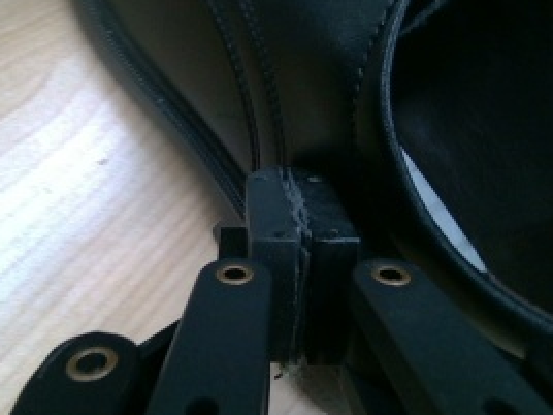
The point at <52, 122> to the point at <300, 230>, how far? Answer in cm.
Approx. 10.1cm
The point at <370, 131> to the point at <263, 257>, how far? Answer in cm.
Approx. 3.4cm
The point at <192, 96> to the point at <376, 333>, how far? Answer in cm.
Approx. 9.6cm
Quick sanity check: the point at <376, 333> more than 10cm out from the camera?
No
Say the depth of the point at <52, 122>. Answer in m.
Approx. 0.142m
